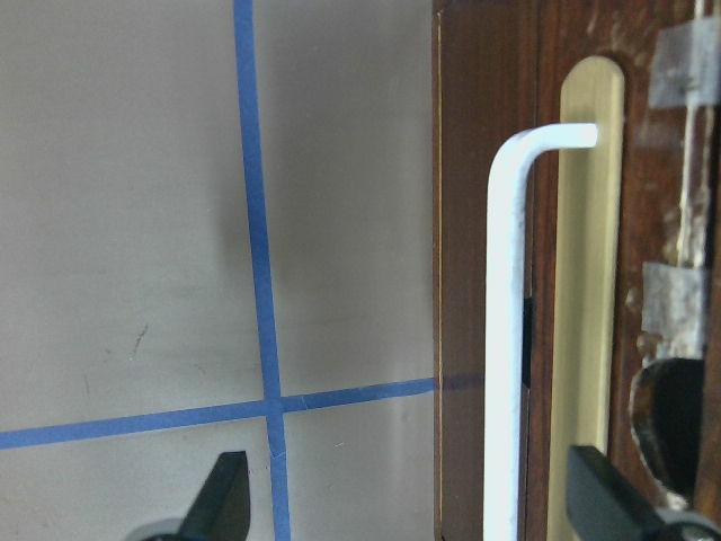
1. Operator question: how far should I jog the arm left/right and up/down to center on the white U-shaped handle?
Right: 3.3 cm, then up: 9.2 cm.
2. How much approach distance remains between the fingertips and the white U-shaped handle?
0.9 cm.
